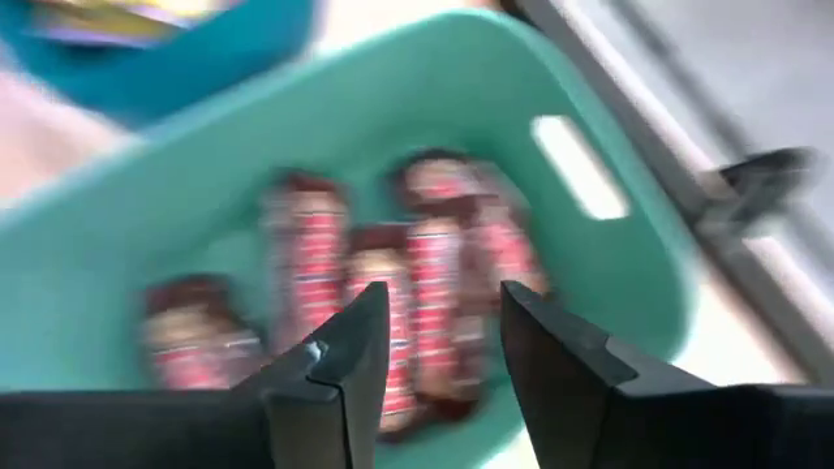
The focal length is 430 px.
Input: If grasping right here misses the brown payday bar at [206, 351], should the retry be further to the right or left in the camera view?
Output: left
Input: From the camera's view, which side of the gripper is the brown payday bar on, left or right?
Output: left
